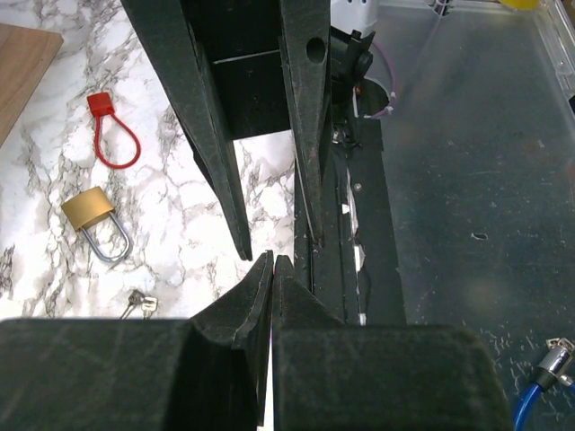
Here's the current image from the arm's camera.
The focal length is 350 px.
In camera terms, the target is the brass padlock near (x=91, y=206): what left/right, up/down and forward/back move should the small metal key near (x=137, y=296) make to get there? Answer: 0.076 metres left, 0.116 metres up, 0.029 metres forward
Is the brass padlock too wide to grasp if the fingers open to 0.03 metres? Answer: yes
